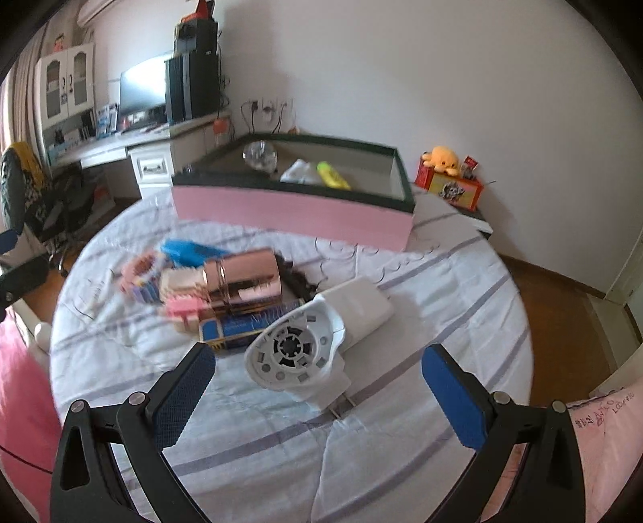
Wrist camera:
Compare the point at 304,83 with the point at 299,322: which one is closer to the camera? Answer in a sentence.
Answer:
The point at 299,322 is nearer the lens.
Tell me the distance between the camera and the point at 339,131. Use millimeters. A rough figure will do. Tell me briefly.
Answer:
Depth: 1146 mm.
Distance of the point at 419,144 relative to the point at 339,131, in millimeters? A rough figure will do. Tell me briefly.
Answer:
roughly 428 mm
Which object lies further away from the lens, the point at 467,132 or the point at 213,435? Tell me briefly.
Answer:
Farther: the point at 467,132
